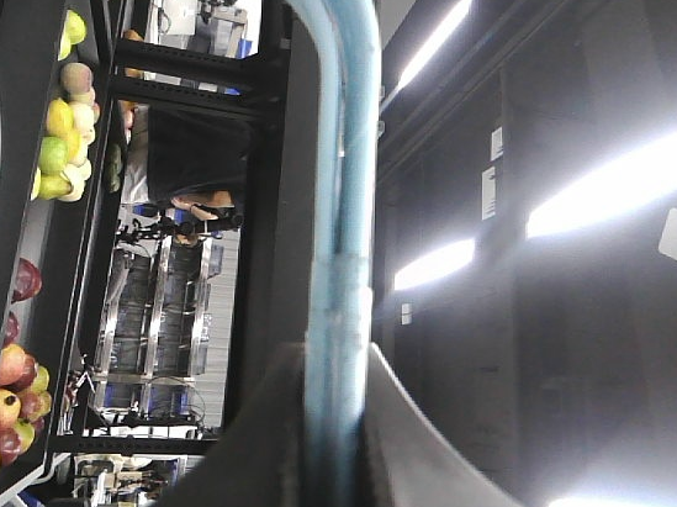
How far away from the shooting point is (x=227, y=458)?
0.079m

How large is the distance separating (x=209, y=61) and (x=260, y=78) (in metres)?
0.168

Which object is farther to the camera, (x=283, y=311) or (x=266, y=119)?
(x=266, y=119)

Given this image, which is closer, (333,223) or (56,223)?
(333,223)

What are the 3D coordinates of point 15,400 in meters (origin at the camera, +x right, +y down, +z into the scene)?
(-0.561, 0.255, 1.073)

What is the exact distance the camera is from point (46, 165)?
122.6cm

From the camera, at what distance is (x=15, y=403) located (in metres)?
1.077

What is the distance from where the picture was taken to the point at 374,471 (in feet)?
0.276

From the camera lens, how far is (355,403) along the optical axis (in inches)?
3.98

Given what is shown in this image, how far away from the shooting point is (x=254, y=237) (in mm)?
2040

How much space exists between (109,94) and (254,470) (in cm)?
191.1

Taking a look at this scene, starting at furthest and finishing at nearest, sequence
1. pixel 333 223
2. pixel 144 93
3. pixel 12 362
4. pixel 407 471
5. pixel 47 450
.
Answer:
1. pixel 144 93
2. pixel 47 450
3. pixel 12 362
4. pixel 333 223
5. pixel 407 471

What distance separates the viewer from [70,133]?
4.505ft

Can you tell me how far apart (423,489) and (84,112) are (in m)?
1.546

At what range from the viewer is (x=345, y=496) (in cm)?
10.0

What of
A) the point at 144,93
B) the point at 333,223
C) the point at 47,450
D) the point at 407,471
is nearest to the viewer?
the point at 407,471

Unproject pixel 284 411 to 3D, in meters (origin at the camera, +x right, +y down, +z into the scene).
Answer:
(-0.008, 0.024, 0.092)

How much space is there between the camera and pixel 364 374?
103mm

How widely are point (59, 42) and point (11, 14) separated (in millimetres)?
85

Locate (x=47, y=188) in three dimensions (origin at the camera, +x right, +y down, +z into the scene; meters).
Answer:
(-0.598, -0.135, 1.253)

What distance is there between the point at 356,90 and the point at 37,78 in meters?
1.097

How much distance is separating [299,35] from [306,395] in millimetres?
1567
